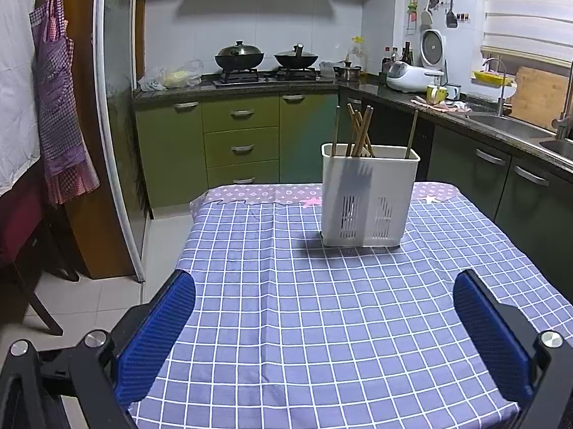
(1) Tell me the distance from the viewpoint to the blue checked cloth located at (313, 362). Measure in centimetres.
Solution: 30.9 centimetres or so.
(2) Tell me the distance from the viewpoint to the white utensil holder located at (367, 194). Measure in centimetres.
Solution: 46.9 centimetres or so.
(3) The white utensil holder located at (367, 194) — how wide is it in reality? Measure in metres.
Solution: The white utensil holder located at (367, 194): about 0.137 metres.
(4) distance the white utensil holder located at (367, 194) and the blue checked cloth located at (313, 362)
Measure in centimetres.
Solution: About 25.4 centimetres, straight-line.
